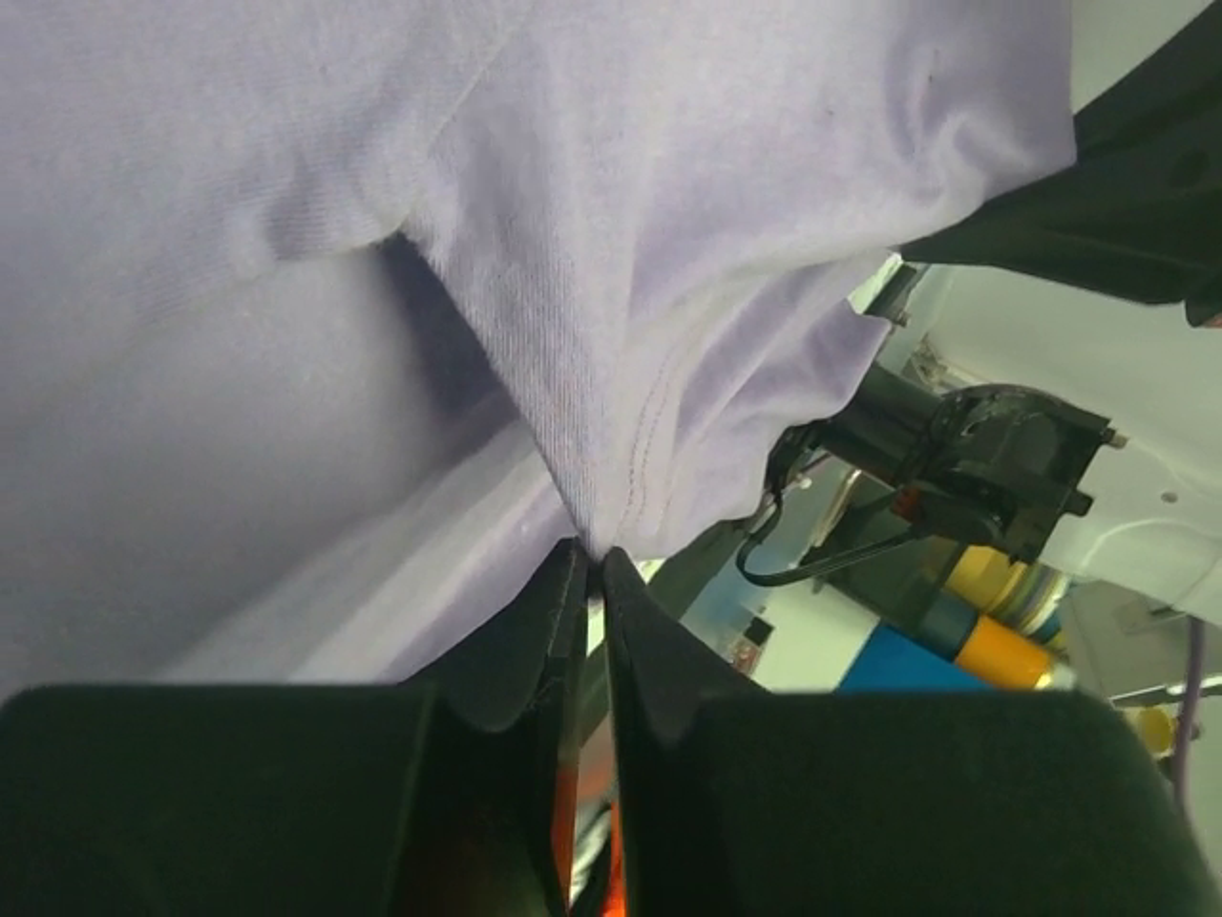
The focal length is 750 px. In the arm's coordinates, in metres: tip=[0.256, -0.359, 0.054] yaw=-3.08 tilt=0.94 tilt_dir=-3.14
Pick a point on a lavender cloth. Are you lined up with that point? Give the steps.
Lavender cloth: pixel (287, 463)
Spot straight below the gripper: (450, 465)
Offset right in the picture ≈ -0.031 m
Offset up in the picture ≈ 0.032 m
Picture right, in the arm's axes = (cos(yaw), sin(yaw)) = (cos(-3.08), sin(-3.08)) = (-0.998, -0.062)
Picture up, in the arm's axes = (-sin(yaw), cos(yaw)) = (0.062, -0.998)
Move = offset right × picture right + offset up × picture up = -0.031 × (-0.998, -0.062) + 0.032 × (0.062, -0.998) = (0.033, -0.030) m
Goal = tip + move = (0.256, -0.359) + (0.033, -0.030) = (0.289, -0.389) m
Length of the move = √(0.033² + (-0.030)²) = 0.045 m
Lined up (within 0.02 m)? 0.045 ≥ 0.02, so no
